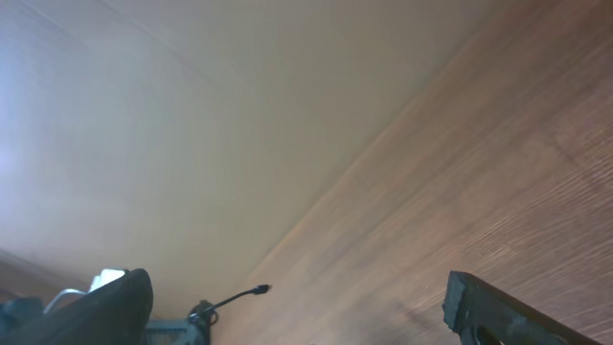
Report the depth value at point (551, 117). 0.287 meters or so.
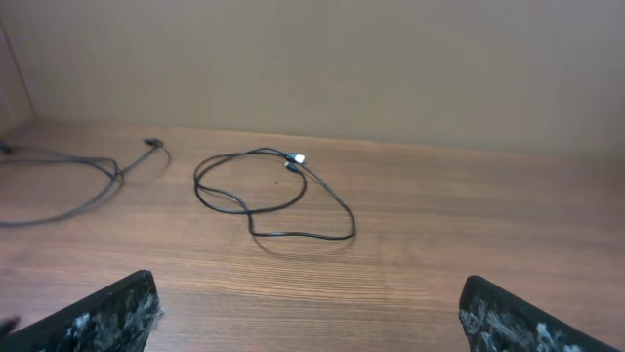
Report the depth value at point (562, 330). 0.062 meters or so.
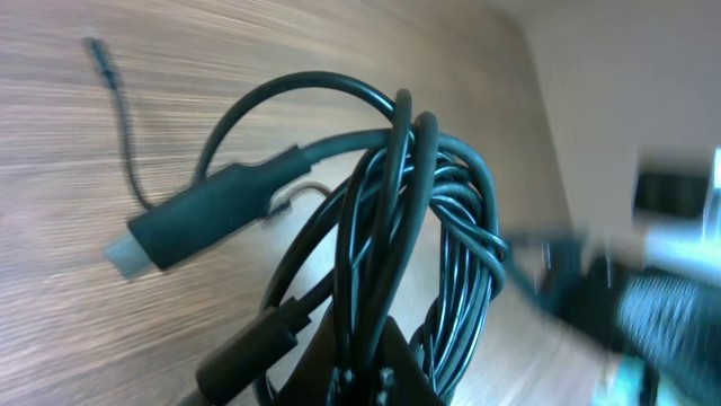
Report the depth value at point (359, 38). 0.392 meters or so.
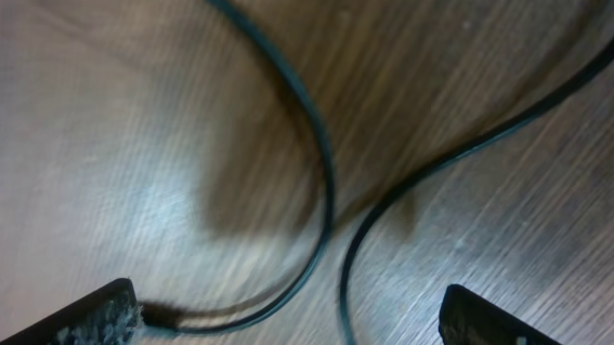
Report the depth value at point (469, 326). 0.083 meters or so.
